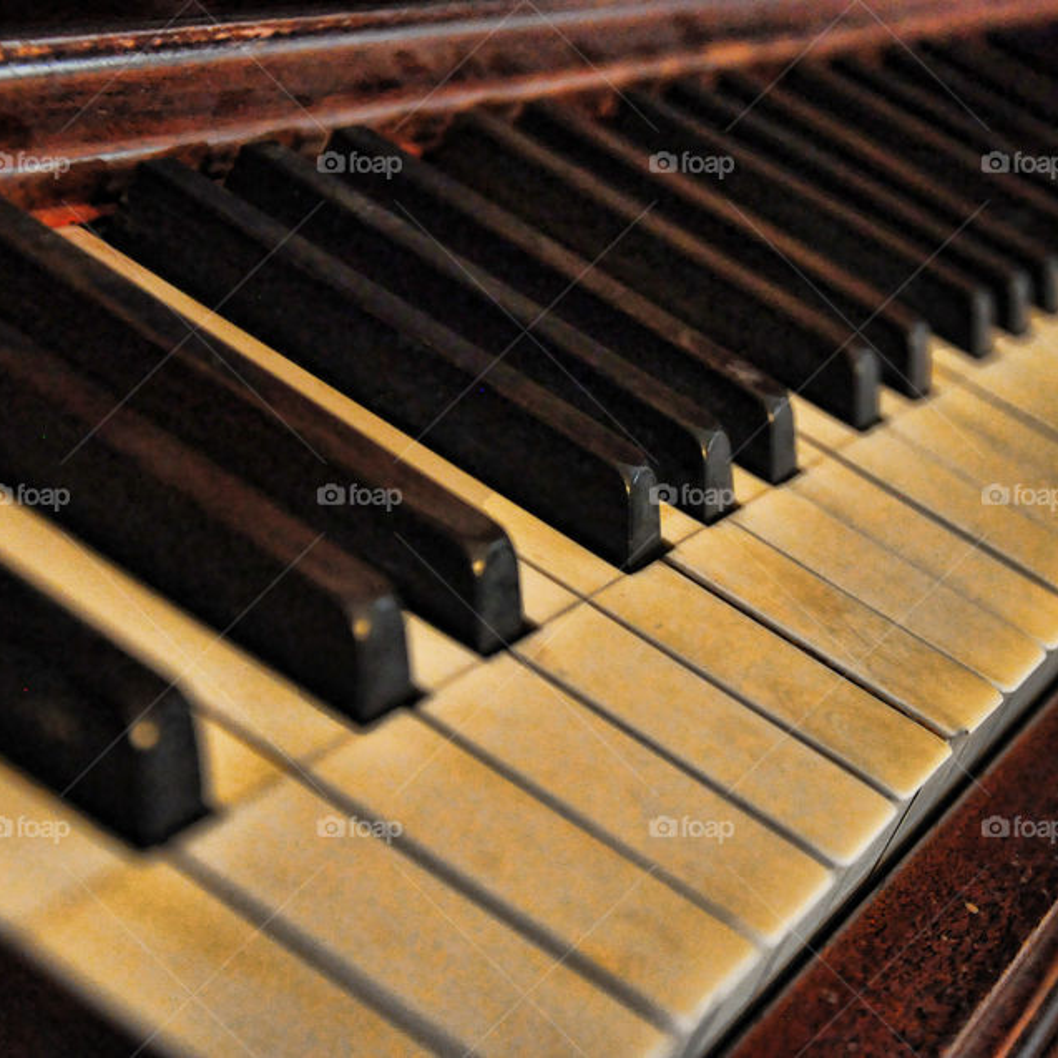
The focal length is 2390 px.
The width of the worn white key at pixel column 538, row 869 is 2.3 cm.
